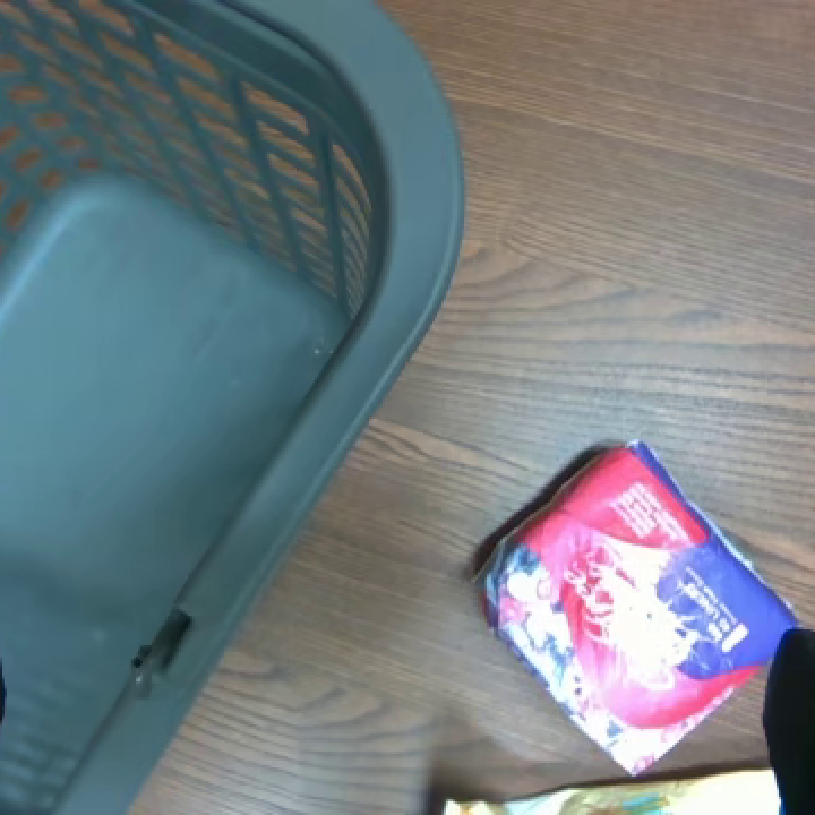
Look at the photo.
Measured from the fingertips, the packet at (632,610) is 0.319 m away.
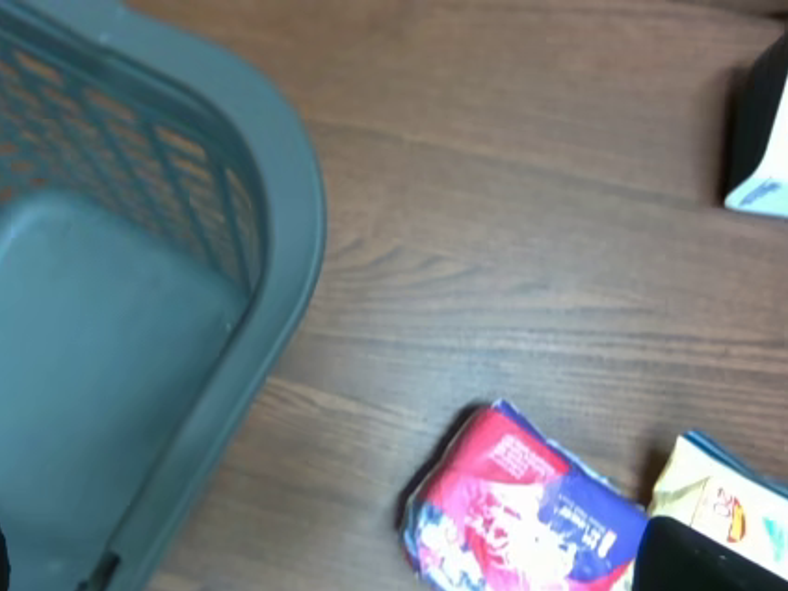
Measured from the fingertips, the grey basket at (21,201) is 0.442 m away.
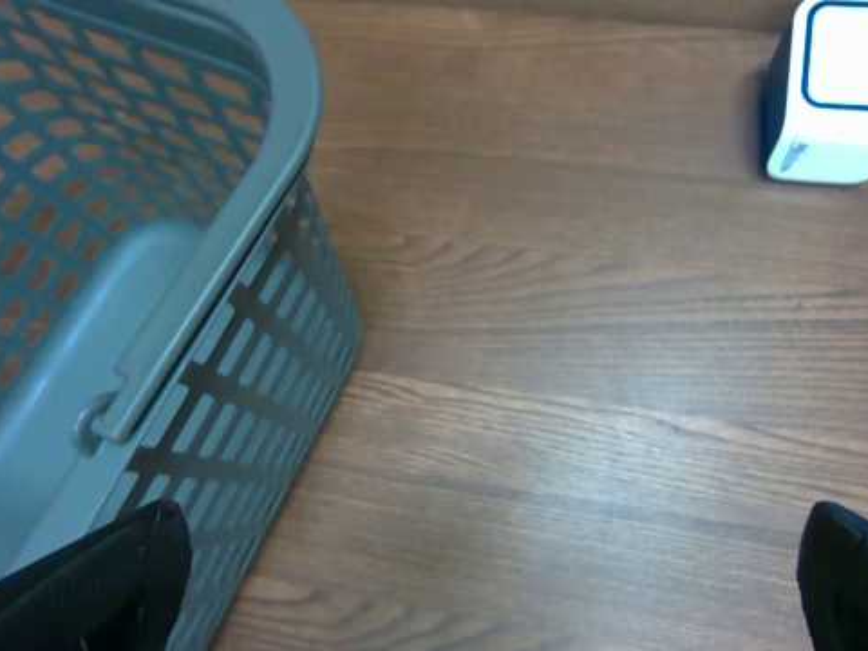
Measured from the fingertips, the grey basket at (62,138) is 0.443 m away.
